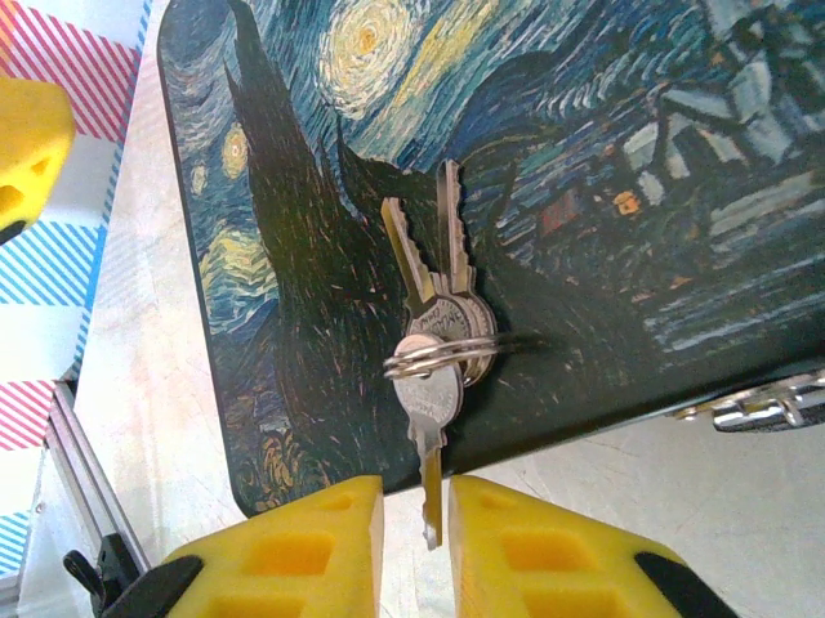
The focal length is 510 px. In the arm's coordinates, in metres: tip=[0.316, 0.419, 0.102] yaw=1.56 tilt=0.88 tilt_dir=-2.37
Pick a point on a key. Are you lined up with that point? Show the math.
Key: at (429, 399)
Going straight down, the gripper lands at: (418, 500)
Offset right in the image ~ 0.007 m
Offset up in the image ~ 0.019 m
Image right, in the arm's axes = (cos(yaw), sin(yaw)) = (cos(1.56), sin(1.56)) = (0.011, 1.000)
Image up, in the arm's axes = (-sin(yaw), cos(yaw)) = (-1.000, 0.011)
Move = offset right * image right + offset up * image up = 0.007 * (0.011, 1.000) + 0.019 * (-1.000, 0.011) = (-0.019, 0.007) m
Goal = tip + move = (0.316, 0.419) + (-0.019, 0.007) = (0.297, 0.426) m
Length of the move = sqrt((-0.019)**2 + 0.007**2) = 0.02025 m
Lined up (within 0.02 m)? 0.02025 >= 0.02, so no
